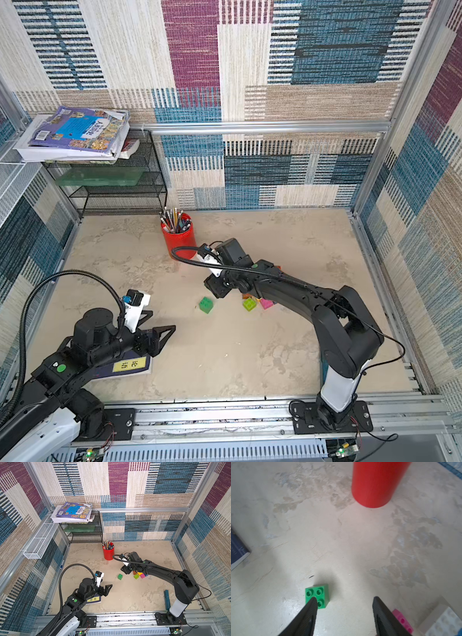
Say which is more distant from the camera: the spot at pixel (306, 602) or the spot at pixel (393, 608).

spot at pixel (393, 608)

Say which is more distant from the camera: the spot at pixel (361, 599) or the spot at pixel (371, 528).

spot at pixel (371, 528)

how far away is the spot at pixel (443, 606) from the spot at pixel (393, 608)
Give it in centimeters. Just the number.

9.0

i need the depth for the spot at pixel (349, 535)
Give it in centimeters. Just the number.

22.8

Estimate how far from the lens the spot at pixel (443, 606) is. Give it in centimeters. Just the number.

18.8

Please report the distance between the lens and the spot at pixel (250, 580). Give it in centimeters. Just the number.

20.1

